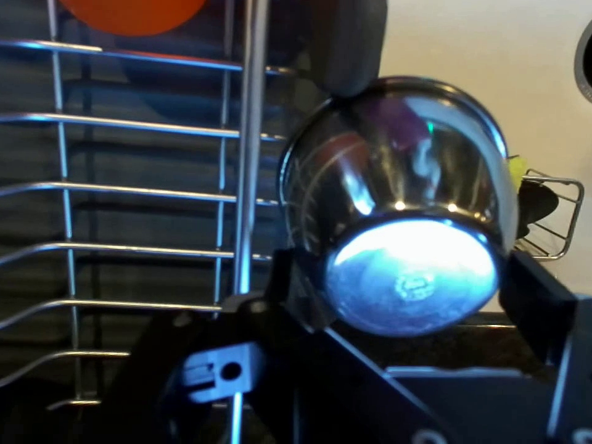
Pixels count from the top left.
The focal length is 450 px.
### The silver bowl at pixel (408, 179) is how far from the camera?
5.4 in

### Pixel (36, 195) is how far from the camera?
9.4 in

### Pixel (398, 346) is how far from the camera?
12.2 in

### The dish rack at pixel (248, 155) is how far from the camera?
5.7 in

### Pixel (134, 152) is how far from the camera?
9.2 in

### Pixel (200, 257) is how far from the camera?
10.1 in

